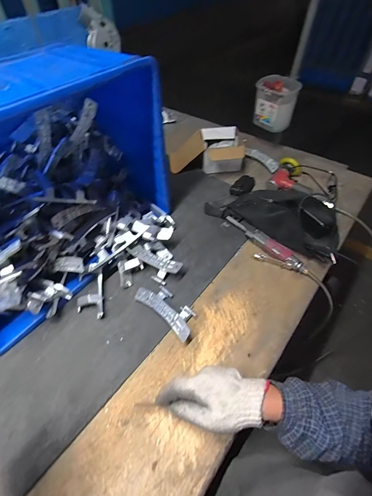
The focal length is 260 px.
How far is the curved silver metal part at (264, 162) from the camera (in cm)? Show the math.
Endpoints: (246, 148), (277, 169)
Actual span ≈ 13.5 cm
Span in pixels = √((277 − 246)² + (169 − 148)²) = 37 px
Distance = focal length × actual span ÷ span in pixels = 260 × 13.5 ÷ 37 = 94.9 cm
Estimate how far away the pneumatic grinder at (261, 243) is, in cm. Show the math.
Endpoints: (225, 218), (306, 268)
Actual span ≈ 24.4 cm
Span in pixels = √((306 − 225)² + (268 − 218)²) = 95 px
Distance = focal length × actual span ÷ span in pixels = 260 × 24.4 ÷ 95 = 66.8 cm
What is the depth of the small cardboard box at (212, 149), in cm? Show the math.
Endpoints: (168, 155), (245, 149)
Actual span ≈ 27.4 cm
Span in pixels = √((245 − 168)² + (155 − 149)²) = 77 px
Distance = focal length × actual span ÷ span in pixels = 260 × 27.4 ÷ 77 = 92.5 cm
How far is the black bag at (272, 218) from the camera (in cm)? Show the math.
Endpoints: (205, 203), (334, 258)
Actual span ≈ 39.2 cm
Span in pixels = √((334 − 205)² + (258 − 203)²) = 140 px
Distance = focal length × actual span ÷ span in pixels = 260 × 39.2 ÷ 140 = 72.8 cm
